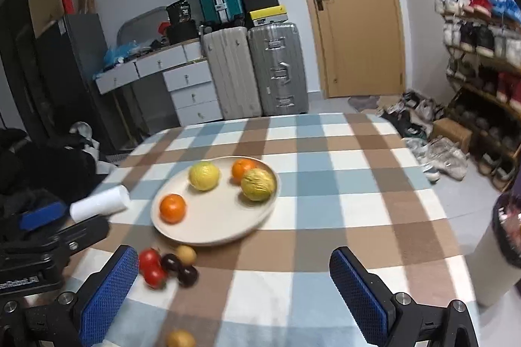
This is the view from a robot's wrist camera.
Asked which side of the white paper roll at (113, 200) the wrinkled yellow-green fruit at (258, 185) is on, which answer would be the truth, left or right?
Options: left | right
right
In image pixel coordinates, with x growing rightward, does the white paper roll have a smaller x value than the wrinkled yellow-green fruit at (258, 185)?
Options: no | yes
yes
